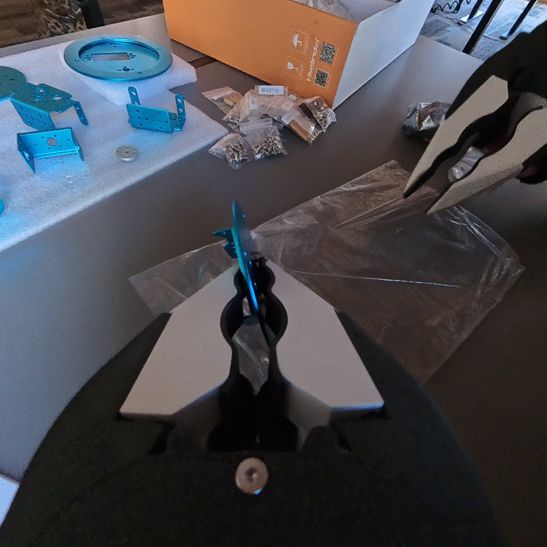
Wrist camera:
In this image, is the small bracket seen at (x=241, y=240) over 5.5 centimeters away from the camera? Yes
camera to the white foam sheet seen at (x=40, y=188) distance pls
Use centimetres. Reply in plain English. The white foam sheet seen at (x=40, y=188) sits about 23.1 centimeters away.
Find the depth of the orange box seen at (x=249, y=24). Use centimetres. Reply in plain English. Estimated at 34.8 centimeters.
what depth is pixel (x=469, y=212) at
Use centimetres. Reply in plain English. The camera is 29.9 centimeters from pixel (x=469, y=212).
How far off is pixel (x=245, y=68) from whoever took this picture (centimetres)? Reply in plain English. Estimated at 39.1 centimeters.
